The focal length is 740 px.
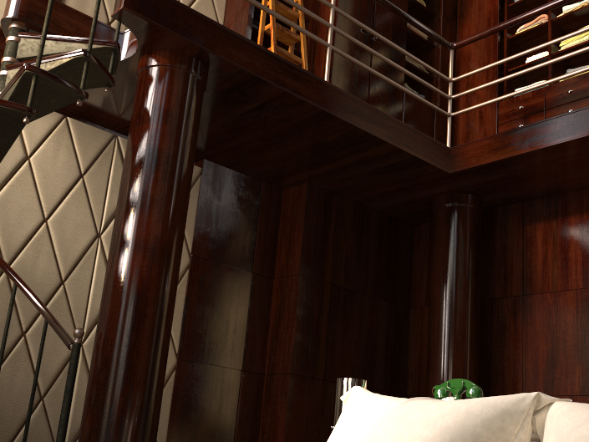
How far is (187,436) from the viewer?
13.4ft

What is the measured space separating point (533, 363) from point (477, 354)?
323mm

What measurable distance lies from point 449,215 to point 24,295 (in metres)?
2.56

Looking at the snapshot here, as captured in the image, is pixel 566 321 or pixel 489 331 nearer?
pixel 566 321

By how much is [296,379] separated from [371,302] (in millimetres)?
849

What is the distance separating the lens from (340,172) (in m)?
4.54

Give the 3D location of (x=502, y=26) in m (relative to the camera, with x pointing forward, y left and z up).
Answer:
(4.45, -1.24, 1.16)

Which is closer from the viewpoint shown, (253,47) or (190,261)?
(253,47)

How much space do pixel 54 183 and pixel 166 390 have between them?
1.27 m

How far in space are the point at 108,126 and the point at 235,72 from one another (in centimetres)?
107

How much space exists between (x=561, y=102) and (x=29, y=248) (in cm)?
344

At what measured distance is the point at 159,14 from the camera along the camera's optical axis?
3185 millimetres

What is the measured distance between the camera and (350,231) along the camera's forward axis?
16.1 feet

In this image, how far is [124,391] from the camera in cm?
289

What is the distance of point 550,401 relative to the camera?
1362 millimetres

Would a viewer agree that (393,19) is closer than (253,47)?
No

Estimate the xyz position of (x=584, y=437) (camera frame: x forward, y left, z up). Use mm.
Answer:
(1137, -447, -334)

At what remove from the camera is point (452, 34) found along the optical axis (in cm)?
575

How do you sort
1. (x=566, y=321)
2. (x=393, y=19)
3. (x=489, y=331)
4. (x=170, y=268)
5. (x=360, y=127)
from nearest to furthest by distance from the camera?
(x=170, y=268) → (x=360, y=127) → (x=566, y=321) → (x=489, y=331) → (x=393, y=19)

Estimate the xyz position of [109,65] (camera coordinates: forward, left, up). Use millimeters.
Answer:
(3248, 806, 677)

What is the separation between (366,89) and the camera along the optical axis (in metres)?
4.98

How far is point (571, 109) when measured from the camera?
15.9 feet

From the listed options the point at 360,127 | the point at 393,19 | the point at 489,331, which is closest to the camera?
the point at 360,127
